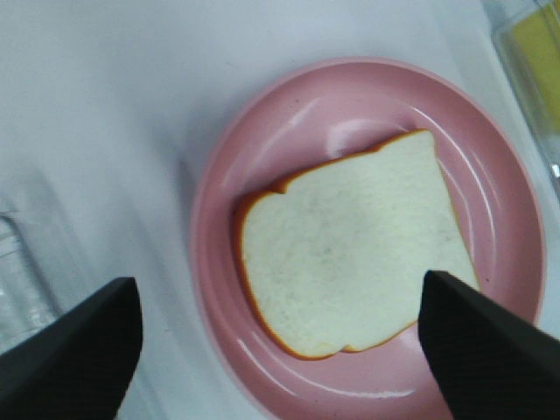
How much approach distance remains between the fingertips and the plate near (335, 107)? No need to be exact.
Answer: 15 cm
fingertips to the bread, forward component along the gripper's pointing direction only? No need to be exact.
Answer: 10 cm
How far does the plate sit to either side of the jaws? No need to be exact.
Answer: right 4 cm
